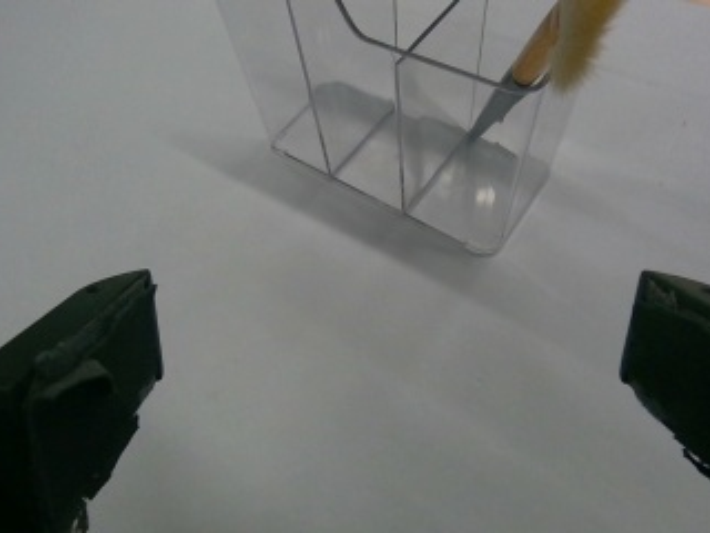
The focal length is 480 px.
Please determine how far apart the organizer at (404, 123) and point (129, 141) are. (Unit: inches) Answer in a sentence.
In the real scene, the organizer at (404, 123) and point (129, 141) are separated by 6.8 inches, point to point.
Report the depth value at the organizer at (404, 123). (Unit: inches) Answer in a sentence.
The organizer at (404, 123) appears at a camera distance of 6.4 inches.
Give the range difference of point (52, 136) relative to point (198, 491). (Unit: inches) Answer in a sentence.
Measured from the camera, point (52, 136) sits behind point (198, 491) by 4.2 inches.
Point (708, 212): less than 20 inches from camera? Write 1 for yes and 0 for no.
1
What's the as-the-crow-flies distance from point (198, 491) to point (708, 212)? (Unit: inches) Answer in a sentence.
Going straight from point (198, 491) to point (708, 212) covers 8.9 inches.
